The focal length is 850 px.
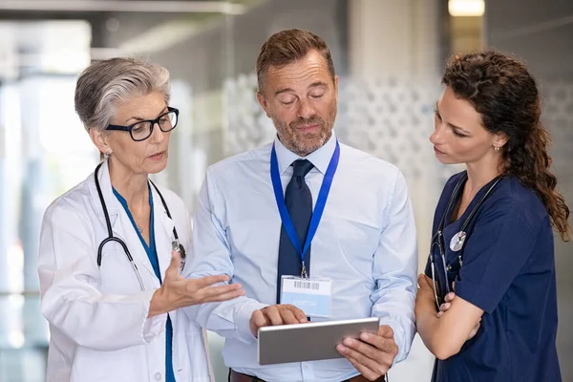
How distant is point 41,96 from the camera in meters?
6.12

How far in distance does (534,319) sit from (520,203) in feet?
1.28

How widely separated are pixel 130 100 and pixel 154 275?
25.1 inches

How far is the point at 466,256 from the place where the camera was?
2812 mm

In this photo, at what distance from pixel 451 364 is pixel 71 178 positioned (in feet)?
12.9

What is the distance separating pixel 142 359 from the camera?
2.96 meters

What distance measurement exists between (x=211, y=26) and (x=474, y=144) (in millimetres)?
3424

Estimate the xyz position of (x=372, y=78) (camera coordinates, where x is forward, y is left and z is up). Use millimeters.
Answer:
(5918, -605, 786)

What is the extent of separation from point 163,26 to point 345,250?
11.5 ft

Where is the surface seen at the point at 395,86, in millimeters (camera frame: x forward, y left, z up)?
(5934, -768, 734)

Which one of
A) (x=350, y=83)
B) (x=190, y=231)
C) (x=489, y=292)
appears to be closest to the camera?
(x=489, y=292)

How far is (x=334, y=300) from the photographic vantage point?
115 inches

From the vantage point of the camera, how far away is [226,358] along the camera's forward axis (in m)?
3.02

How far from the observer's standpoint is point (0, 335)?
614cm

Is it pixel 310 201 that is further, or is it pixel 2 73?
pixel 2 73

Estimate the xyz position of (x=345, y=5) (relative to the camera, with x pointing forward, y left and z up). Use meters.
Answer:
(5.85, -0.41, 1.29)

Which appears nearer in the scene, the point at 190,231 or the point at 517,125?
the point at 517,125

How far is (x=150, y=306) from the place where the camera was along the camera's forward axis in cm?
275

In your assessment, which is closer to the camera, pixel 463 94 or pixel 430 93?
pixel 463 94

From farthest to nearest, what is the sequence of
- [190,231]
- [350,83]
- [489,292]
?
1. [350,83]
2. [190,231]
3. [489,292]

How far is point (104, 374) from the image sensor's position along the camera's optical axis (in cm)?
292

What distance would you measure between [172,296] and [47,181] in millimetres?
3773

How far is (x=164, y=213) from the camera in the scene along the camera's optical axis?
3.22m
